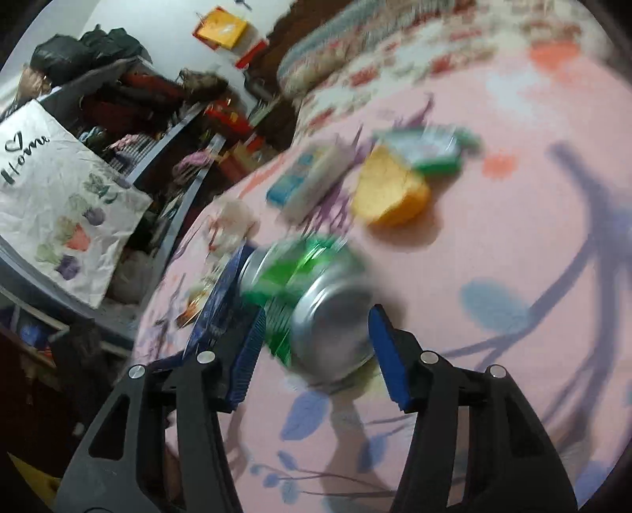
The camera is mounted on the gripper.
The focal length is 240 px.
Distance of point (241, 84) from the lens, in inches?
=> roughly 70.5 inches
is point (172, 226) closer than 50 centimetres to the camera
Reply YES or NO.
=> NO
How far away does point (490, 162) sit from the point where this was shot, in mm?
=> roughly 148 millimetres
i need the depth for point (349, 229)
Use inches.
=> roughly 8.5 inches
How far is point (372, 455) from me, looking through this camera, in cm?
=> roughly 10.2 centimetres
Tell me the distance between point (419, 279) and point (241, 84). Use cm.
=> roughly 241.4 centimetres
